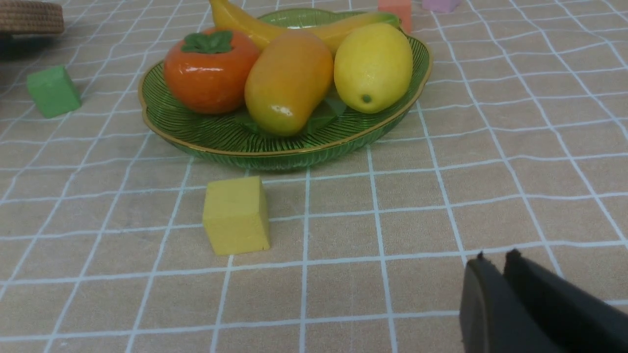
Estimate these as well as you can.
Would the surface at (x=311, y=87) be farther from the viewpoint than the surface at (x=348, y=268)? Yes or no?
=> yes
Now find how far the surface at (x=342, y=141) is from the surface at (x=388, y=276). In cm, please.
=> 9.8
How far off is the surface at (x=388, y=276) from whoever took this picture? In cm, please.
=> 26.7
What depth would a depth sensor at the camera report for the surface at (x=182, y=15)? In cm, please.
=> 61.9
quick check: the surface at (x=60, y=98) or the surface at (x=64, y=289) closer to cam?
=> surface at (x=64, y=289)
